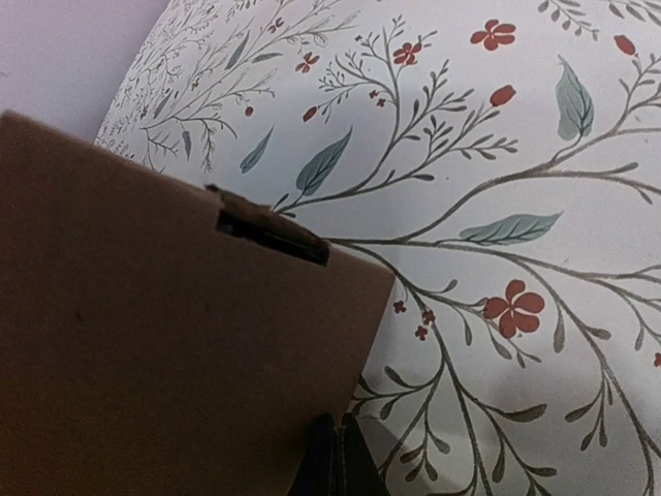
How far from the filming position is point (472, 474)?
76 millimetres

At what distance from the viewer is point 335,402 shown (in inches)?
3.82

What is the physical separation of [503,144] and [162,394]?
4.25 inches

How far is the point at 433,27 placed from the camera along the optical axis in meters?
0.120

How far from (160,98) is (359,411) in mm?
317

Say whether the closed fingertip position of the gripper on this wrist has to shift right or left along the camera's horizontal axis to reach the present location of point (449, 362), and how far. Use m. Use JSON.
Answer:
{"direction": "right", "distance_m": 0.031}

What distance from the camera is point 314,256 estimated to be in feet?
0.256

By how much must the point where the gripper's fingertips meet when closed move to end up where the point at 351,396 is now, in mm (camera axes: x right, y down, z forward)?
(5, -6, 10)

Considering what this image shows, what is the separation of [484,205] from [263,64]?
0.156 metres

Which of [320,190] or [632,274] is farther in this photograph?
[320,190]

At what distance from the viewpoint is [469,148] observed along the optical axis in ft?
0.330

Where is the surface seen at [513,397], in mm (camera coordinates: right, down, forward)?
(47, 39, 76)

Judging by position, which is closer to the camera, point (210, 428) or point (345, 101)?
point (210, 428)

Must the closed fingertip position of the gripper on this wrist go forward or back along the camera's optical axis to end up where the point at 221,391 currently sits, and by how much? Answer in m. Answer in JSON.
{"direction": "back", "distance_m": 0.027}

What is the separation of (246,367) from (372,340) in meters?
0.046

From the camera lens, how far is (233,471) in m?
0.073

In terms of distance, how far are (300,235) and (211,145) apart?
0.150 metres

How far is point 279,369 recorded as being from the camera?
3.04 inches

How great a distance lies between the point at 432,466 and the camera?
0.083m

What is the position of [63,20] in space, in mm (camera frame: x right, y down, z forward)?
(-438, -368, 374)

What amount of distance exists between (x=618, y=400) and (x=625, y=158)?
0.063m

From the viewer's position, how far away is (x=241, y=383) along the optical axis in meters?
0.070

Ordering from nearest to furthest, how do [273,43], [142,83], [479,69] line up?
[479,69], [273,43], [142,83]

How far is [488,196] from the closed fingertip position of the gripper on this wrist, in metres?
0.080

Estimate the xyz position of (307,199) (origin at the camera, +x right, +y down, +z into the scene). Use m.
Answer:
(-0.010, -0.018, 0.136)

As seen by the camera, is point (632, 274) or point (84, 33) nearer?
point (632, 274)

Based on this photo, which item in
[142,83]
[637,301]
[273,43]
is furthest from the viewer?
[142,83]
